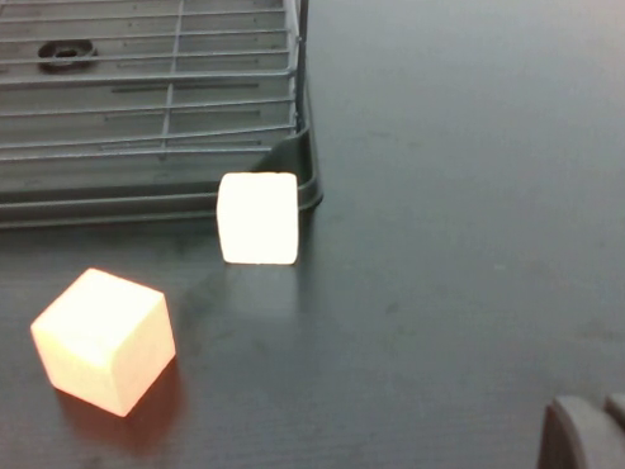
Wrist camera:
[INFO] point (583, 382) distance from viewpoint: 13.2 in
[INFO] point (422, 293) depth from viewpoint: 14.7 in
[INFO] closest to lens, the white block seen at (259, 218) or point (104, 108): the white block seen at (259, 218)
